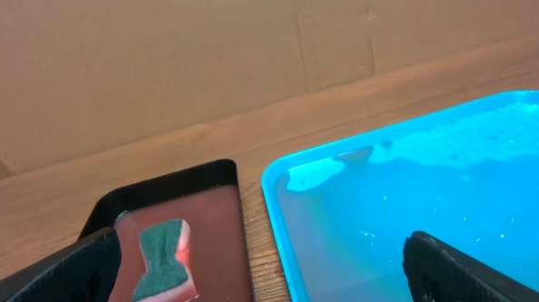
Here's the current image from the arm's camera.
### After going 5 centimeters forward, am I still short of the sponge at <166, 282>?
yep

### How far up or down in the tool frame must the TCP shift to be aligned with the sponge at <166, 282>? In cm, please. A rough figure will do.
It's 15 centimeters down in the gripper's frame.

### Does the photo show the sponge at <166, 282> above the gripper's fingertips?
Nope.

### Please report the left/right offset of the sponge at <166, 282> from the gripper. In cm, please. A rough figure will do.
It's 8 centimeters left.

